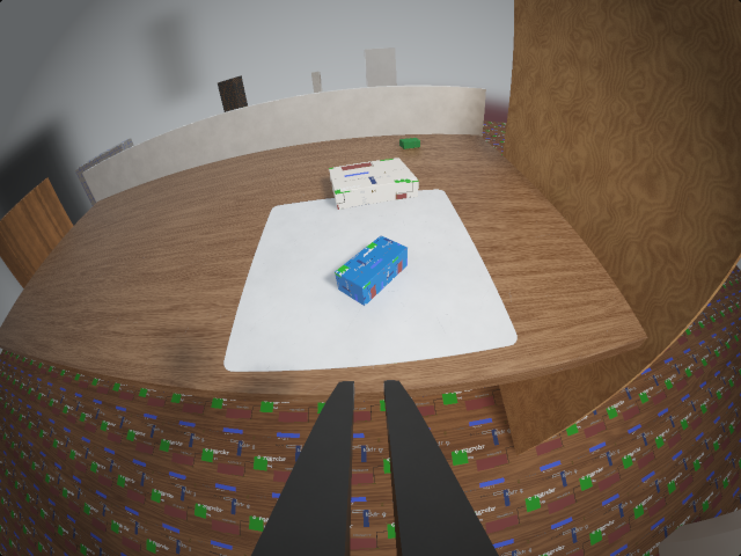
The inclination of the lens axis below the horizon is 45°.
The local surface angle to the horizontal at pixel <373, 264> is 0°.
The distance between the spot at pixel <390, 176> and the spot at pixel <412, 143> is 29.0cm.
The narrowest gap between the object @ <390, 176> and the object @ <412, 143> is 16.9cm.
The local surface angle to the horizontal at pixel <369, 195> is 90°.
